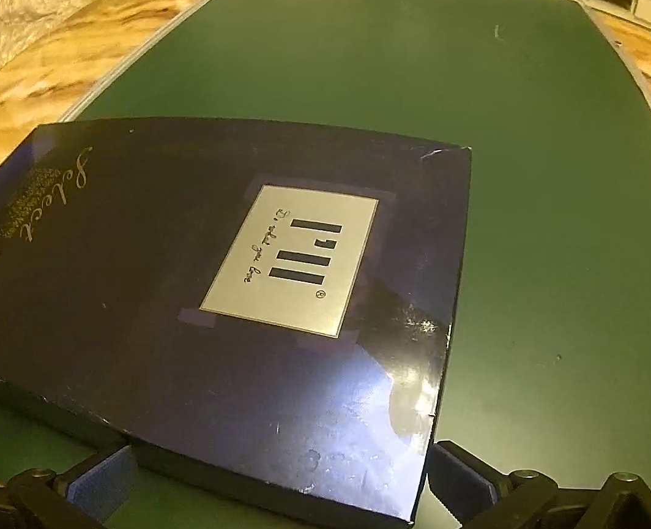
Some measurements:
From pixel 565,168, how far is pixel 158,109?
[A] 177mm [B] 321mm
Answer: B
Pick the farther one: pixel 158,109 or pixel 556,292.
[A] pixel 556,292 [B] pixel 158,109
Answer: B
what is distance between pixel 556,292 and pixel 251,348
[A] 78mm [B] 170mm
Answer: B
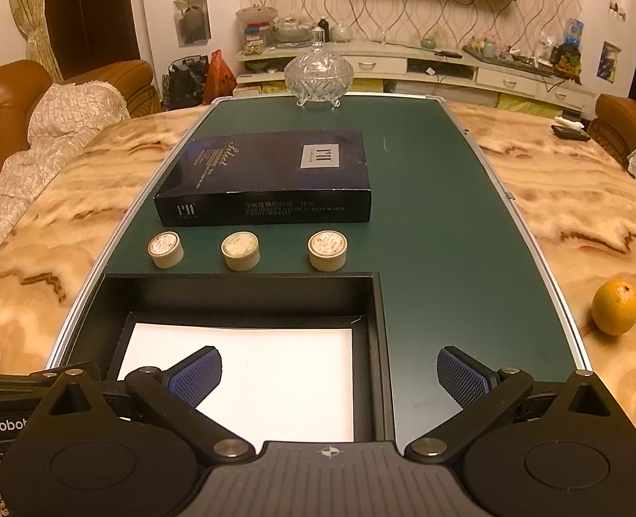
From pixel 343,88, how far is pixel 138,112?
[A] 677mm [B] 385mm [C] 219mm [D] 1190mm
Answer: D
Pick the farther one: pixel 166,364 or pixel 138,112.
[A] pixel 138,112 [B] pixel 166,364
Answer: A
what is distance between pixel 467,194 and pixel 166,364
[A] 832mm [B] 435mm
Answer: B
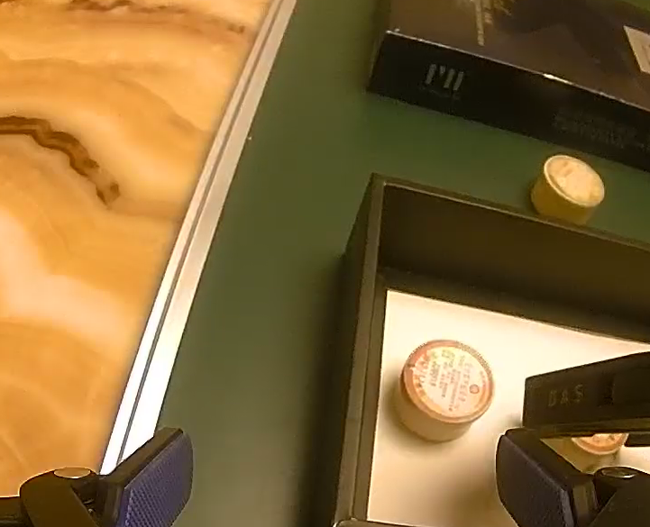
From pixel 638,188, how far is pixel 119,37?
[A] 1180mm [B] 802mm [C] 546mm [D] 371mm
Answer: D
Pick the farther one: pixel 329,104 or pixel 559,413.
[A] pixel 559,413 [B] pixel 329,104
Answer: B
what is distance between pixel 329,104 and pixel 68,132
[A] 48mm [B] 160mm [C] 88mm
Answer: B
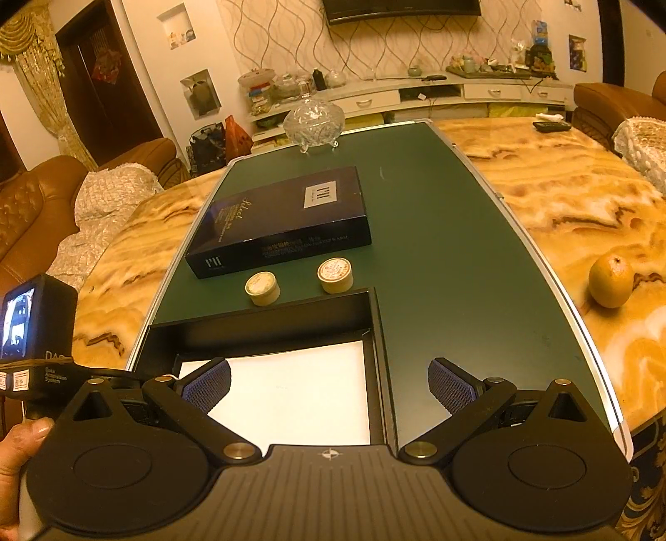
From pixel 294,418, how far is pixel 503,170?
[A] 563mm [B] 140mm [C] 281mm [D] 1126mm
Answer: A
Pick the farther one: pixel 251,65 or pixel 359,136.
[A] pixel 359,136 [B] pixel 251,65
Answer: B
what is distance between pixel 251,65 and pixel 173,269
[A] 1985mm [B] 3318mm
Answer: A
